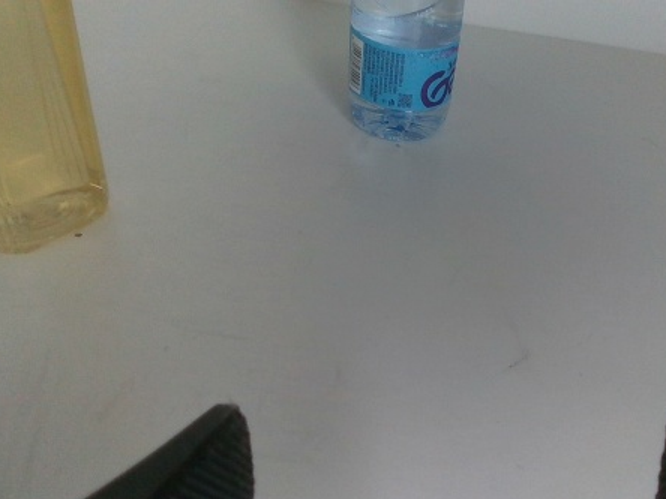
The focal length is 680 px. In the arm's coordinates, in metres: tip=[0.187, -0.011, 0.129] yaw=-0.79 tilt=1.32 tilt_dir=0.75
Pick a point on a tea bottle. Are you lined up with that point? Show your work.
Tea bottle: at (11, 135)
Spot straight below the gripper: below the image
Gap right in the image: about -0.175 m
Gap up in the image: about 0.186 m
Image right, in the arm's axes = (cos(yaw), sin(yaw)) = (cos(-0.79), sin(-0.79)) = (0.704, -0.710)
Image up, in the arm's axes = (-sin(yaw), cos(yaw)) = (0.710, 0.704)
Move = gap right * image right + gap up * image up = -0.175 * (0.704, -0.710) + 0.186 * (0.710, 0.704) = (0.009, 0.255) m
Goal = tip + move = (0.187, -0.011) + (0.009, 0.255) = (0.196, 0.244) m
Length of the move = sqrt(0.009^2 + 0.255^2) = 0.255 m
Lined up (within 0.02 m)? 0.255 >= 0.02, so no
